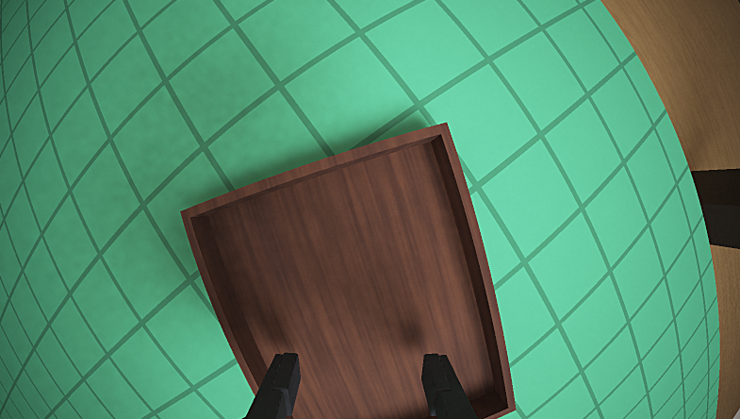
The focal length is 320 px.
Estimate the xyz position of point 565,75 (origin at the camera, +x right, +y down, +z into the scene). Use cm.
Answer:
(11.7, -8.0, 15.5)

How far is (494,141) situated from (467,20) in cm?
7.1

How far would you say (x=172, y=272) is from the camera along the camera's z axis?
0.148 metres

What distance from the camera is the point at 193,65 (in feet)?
0.476

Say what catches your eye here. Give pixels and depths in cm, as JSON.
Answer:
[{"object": "tray", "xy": [358, 287], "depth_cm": 15.0}]

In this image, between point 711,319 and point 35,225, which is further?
point 711,319

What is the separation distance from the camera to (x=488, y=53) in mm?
153

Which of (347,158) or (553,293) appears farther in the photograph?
(553,293)

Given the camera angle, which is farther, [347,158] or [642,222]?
[642,222]

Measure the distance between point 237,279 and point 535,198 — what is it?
0.161 m

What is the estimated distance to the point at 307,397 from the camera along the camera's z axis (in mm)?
151

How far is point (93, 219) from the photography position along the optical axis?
5.69 inches

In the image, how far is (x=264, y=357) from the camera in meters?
0.149

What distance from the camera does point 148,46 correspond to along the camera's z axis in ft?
0.468

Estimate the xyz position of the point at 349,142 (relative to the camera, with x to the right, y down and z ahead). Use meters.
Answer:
(-0.010, -0.032, 0.151)

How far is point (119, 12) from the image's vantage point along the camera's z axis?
0.459 ft

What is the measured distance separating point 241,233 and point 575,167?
0.185 m
